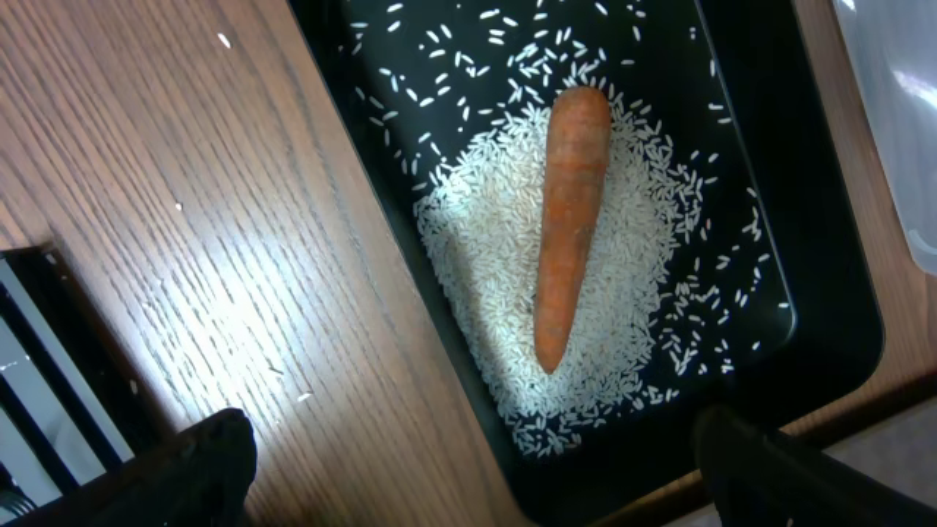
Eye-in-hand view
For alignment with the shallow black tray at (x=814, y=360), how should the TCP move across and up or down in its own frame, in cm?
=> right 17.6 cm, down 7.9 cm
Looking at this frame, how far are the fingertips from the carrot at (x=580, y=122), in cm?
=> 14.8 cm
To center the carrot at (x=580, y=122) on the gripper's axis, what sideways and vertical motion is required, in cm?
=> right 4.6 cm, up 3.8 cm
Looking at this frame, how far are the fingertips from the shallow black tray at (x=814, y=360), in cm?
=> 23.0 cm
